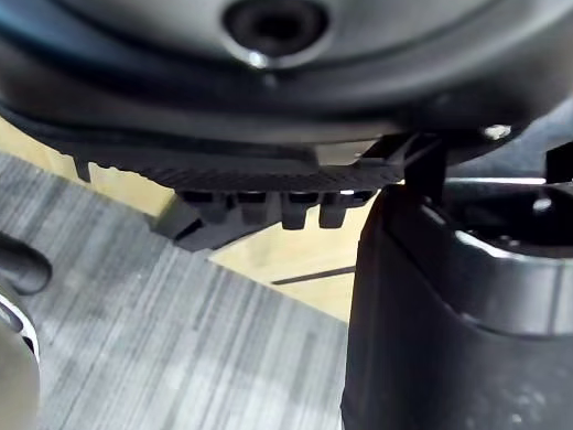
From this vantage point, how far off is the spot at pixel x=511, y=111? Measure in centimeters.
~5.2 cm
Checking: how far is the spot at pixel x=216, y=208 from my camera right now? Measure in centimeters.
~10.3 cm
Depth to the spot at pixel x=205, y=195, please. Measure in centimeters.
~9.5 cm
